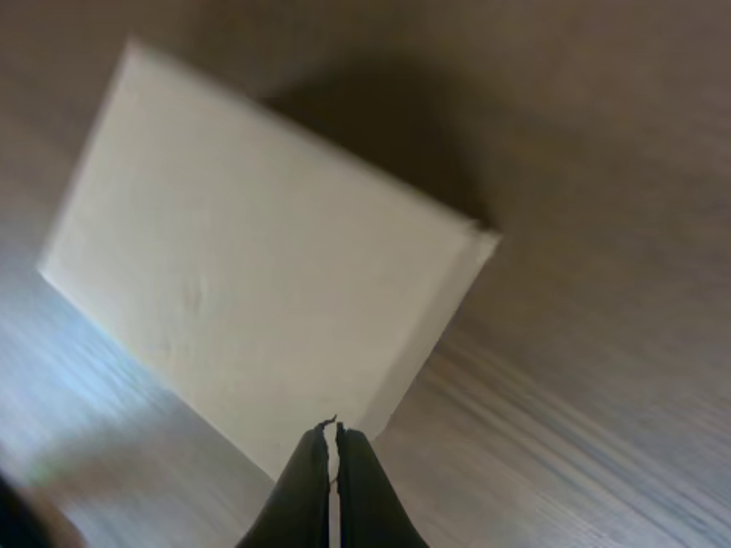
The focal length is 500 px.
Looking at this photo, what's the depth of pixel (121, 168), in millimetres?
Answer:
From the lens, pixel (121, 168) is about 245 millimetres away.
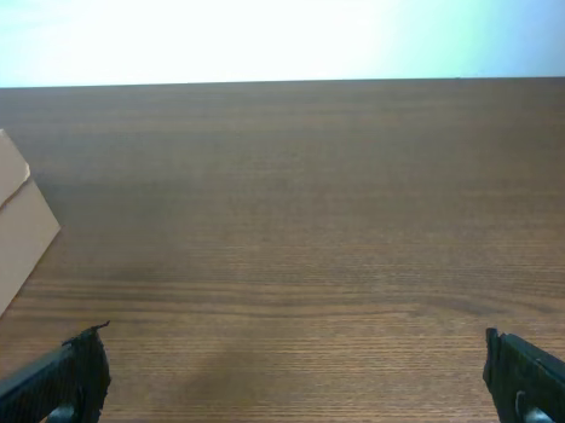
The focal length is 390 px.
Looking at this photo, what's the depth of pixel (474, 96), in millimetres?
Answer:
From the lens, pixel (474, 96) is about 536 millimetres away.
